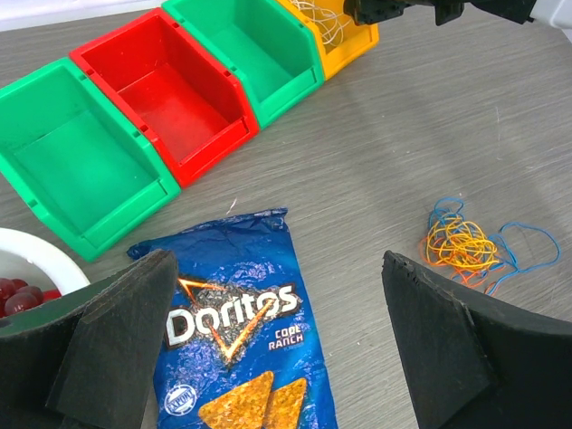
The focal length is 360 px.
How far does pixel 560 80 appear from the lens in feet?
1.944

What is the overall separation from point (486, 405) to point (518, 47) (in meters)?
0.718

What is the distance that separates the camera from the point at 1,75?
0.440m

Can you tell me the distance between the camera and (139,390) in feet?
0.365

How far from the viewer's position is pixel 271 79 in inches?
19.41

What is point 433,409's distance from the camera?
99 millimetres

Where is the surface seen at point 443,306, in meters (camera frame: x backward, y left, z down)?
(-0.094, -0.042, 0.024)

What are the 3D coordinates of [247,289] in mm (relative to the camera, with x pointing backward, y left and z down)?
(-365, 40, 77)

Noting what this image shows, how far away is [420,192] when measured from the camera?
47.3 cm

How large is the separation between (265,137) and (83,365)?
1.345ft

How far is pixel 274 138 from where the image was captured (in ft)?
1.535

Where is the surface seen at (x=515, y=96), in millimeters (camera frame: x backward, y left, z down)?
(-563, -367, -189)

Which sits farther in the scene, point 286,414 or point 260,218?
point 260,218

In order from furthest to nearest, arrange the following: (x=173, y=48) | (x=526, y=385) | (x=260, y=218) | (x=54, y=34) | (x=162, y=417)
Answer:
(x=54, y=34) → (x=173, y=48) → (x=260, y=218) → (x=162, y=417) → (x=526, y=385)

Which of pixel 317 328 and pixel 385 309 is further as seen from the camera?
pixel 385 309

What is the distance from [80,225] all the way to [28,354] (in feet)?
1.224

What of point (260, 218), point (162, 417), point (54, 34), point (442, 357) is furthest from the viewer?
point (54, 34)

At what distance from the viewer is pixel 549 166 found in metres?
0.524

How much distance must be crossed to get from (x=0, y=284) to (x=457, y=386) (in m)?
0.315

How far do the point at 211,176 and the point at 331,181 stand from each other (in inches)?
5.98

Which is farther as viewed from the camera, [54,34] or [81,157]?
[54,34]

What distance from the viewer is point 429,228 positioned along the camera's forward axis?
1.495 ft

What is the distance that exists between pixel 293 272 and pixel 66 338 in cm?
32.0
